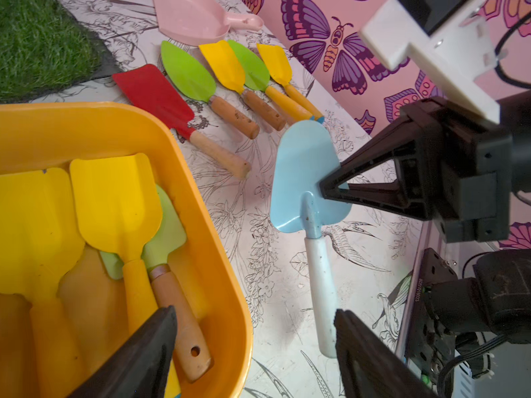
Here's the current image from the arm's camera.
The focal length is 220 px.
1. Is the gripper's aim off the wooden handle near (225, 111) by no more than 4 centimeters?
no
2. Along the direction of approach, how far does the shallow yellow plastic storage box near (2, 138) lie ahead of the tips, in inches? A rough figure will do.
4 inches
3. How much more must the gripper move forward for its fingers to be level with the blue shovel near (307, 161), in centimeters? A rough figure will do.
11 centimeters
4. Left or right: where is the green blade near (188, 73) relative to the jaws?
left
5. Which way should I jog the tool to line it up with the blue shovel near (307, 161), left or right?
right
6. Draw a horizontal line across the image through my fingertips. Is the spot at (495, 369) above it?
no
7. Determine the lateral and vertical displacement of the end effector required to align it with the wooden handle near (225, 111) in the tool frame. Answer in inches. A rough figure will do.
left: 2 inches / up: 2 inches
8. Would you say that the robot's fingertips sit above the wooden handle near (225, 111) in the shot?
no
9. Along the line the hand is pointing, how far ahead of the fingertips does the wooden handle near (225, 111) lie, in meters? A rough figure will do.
0.27 meters
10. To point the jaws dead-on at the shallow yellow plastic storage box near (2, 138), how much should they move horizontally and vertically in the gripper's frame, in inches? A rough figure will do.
left: 8 inches / up: 2 inches
